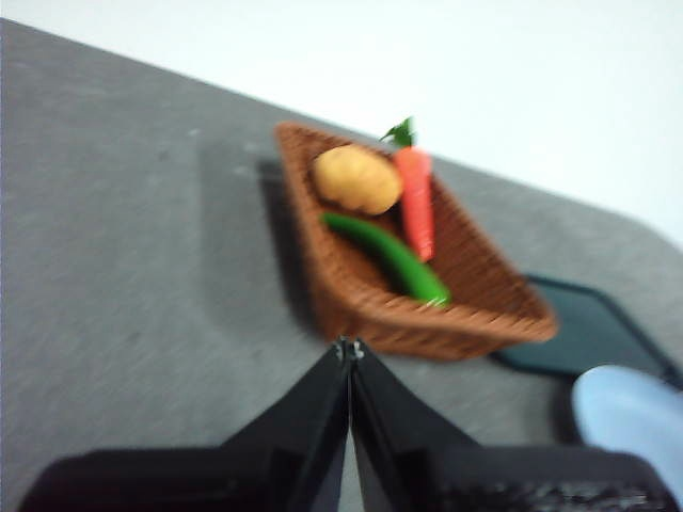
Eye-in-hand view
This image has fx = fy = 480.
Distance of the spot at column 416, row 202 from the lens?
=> It's 488 mm away.
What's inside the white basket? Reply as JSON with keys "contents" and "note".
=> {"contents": ["yellow lumpy item", "long green item", "red-orange item with a leafy green top"], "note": "the basket is brown, not white"}
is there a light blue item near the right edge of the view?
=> Yes, there is
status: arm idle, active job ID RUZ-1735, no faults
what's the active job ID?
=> RUZ-1735
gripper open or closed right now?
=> Closed, fingertips together
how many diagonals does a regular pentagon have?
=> A regular pentagon has five diagonals.
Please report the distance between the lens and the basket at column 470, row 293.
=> Estimated at 425 mm.
